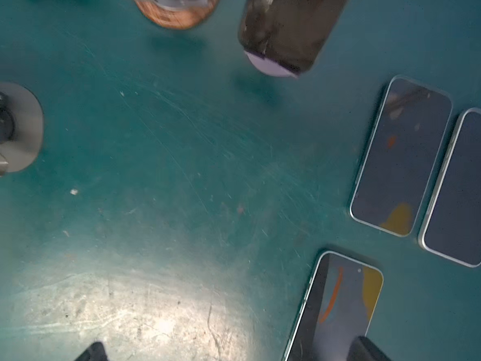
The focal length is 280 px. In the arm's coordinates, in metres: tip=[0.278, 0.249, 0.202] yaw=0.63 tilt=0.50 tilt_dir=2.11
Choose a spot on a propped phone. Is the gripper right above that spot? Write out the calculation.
Propped phone: pixel (292, 20)
Where the gripper would land: (211, 256)
Offset right in the picture ≈ 0.063 m
Offset up in the picture ≈ 0.185 m
Picture right, in the arm's axes = (cos(yaw), sin(yaw)) = (cos(0.63), sin(0.63)) = (0.808, 0.589)
Picture up, in the arm's axes = (-sin(yaw), cos(yaw)) = (-0.589, 0.808)
Move = offset right × picture right + offset up × picture up = 0.063 × (0.808, 0.589) + 0.185 × (-0.589, 0.808) = (-0.058, 0.187) m
New position = tip + move = (0.278, 0.249) + (-0.058, 0.187) = (0.220, 0.436) m
Length of the move = √((-0.058)² + 0.187²) = 0.196 m
Lined up (within 0.02 m)? 0.196 ≥ 0.02, so no
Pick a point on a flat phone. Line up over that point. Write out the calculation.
Flat phone: pixel (332, 334)
Where the gripper would land: (211, 256)
Offset right in the picture ≈ 0.126 m
Offset up in the picture ≈ -0.080 m
Picture right, in the arm's axes = (cos(yaw), sin(yaw)) = (cos(0.63), sin(0.63)) = (0.808, 0.589)
Picture up, in the arm's axes = (-sin(yaw), cos(yaw)) = (-0.589, 0.808)
Move = offset right × picture right + offset up × picture up = 0.126 × (0.808, 0.589) + (-0.080) × (-0.589, 0.808) = (0.149, 0.010) m
New position = tip + move = (0.278, 0.249) + (0.149, 0.010) = (0.427, 0.259) m
Length of the move = √(0.149² + 0.010²) = 0.149 m
Lined up before moving (within 0.02 m)? 0.149 ≥ 0.02, so no
